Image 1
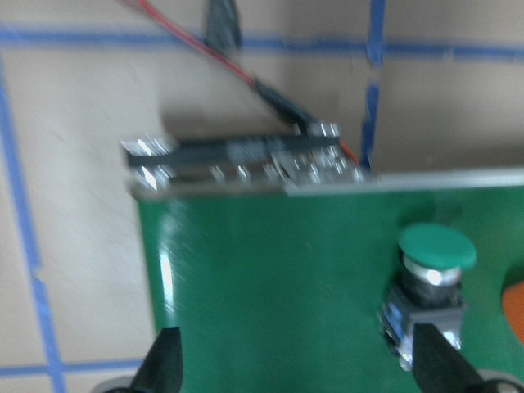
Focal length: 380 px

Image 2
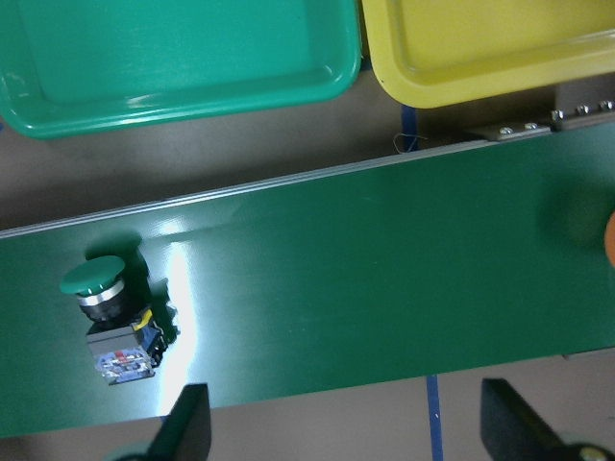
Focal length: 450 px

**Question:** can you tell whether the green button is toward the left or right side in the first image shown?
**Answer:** right

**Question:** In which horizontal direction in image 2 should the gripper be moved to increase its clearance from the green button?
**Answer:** right

